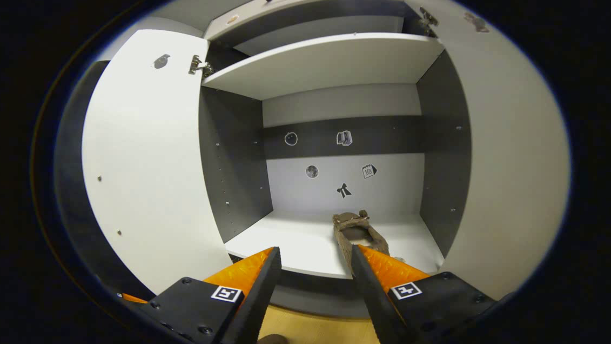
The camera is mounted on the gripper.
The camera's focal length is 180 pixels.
> What is the distance between the camera and point <333, 255>?
~320 millimeters
> At what distance from the camera does point <228, 235> appear?
~391 millimeters
> What's the distance from my viewpoint to point <396, 191>?
~449 millimeters
